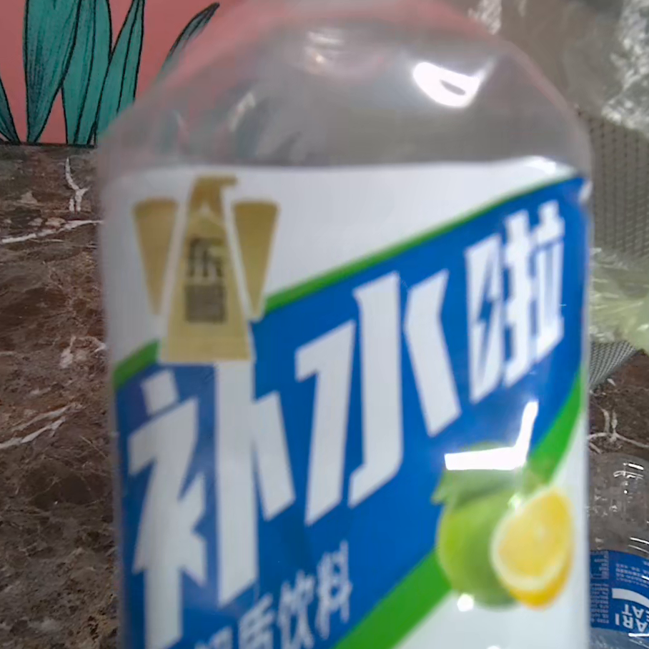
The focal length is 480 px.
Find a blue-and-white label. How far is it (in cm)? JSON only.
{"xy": [632, 586], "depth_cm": 28.4}
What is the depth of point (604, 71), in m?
0.133
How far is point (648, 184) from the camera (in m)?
0.149
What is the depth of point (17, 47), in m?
0.423
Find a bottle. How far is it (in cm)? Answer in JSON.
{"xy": [346, 187], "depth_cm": 5.5}
